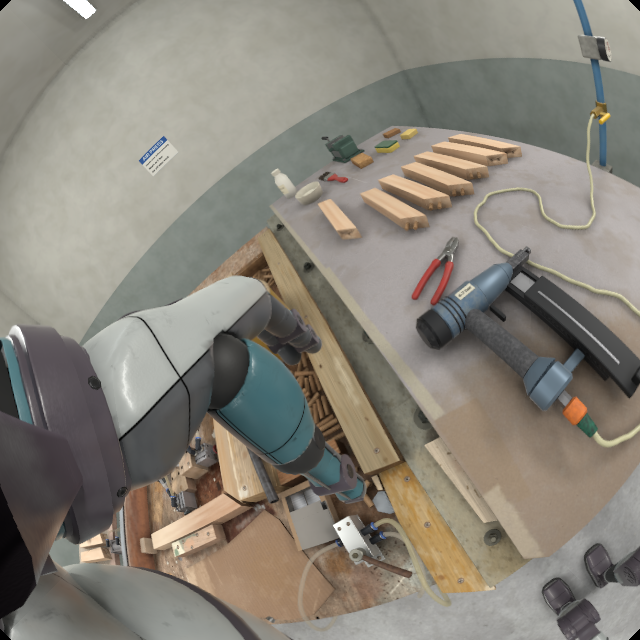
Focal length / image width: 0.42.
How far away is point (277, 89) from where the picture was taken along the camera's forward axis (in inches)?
65.20

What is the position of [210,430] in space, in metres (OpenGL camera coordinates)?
(-0.301, -0.304, -0.653)

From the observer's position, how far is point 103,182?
156.4 centimetres

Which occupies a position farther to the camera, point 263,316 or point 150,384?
point 263,316

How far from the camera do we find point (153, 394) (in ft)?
0.201

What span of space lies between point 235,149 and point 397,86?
1.724 m

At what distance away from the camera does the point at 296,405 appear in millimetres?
106

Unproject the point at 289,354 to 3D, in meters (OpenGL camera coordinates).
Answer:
(-0.029, -0.033, -0.251)

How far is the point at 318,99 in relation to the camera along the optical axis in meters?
1.812

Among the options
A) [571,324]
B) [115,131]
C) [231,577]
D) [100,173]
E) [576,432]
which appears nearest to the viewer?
[576,432]

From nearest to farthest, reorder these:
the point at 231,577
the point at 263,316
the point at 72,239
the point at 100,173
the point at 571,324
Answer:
1. the point at 263,316
2. the point at 571,324
3. the point at 231,577
4. the point at 100,173
5. the point at 72,239

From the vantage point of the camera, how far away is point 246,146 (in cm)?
190.2

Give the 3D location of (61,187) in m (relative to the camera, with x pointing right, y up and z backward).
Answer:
(-2.303, 1.180, -1.372)

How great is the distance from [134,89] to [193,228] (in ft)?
4.740

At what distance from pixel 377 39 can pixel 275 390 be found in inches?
121.52

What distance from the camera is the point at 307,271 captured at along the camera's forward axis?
30.62 inches

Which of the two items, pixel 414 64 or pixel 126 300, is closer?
pixel 414 64

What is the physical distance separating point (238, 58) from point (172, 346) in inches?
101.38

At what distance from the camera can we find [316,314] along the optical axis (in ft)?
2.033

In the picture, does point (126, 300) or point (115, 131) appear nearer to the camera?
point (115, 131)

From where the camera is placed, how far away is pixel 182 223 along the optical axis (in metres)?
2.100

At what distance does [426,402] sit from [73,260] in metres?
3.030
